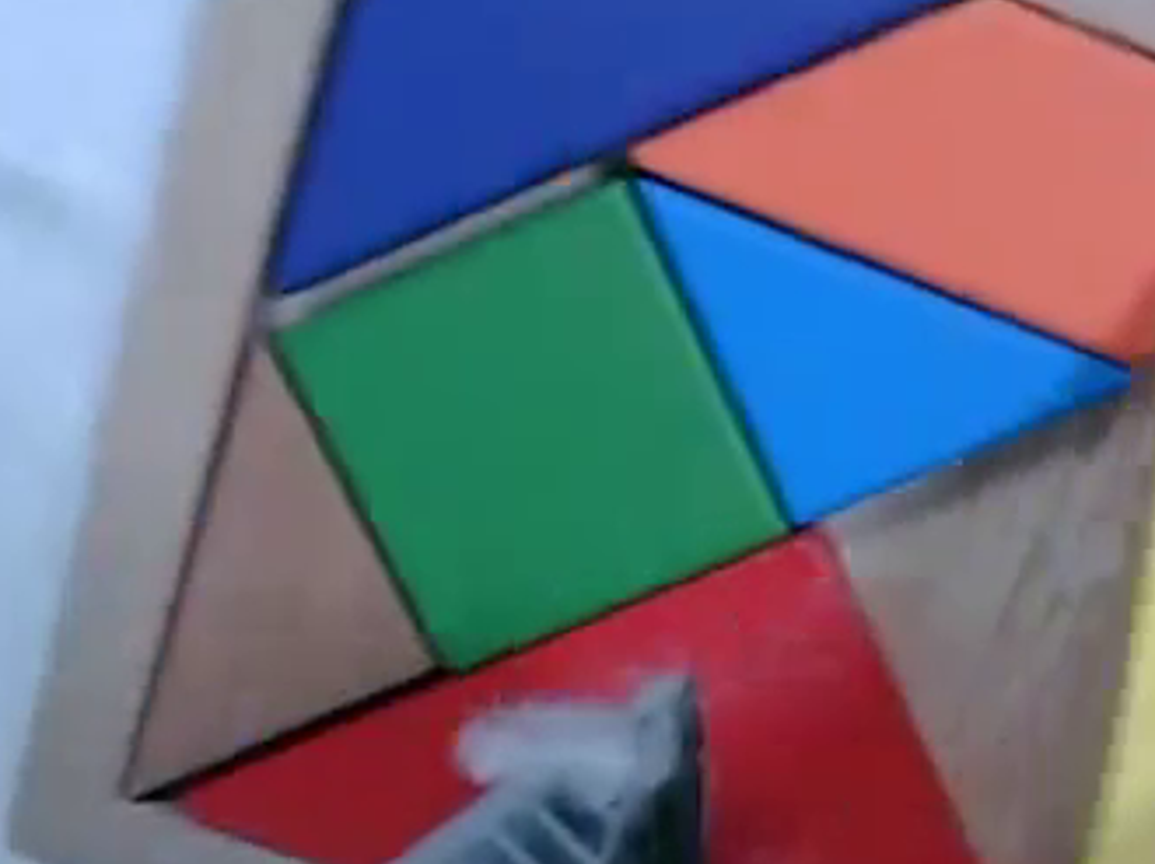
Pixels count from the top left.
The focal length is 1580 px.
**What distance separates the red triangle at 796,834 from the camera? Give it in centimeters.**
15.9 cm

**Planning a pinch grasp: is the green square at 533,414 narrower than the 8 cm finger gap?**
Yes

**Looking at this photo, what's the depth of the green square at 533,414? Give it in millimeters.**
149 mm

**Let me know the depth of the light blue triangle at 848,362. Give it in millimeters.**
145 mm

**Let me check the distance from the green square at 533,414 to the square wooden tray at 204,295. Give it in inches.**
1.3 in

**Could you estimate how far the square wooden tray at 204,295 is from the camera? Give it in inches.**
5.9 in

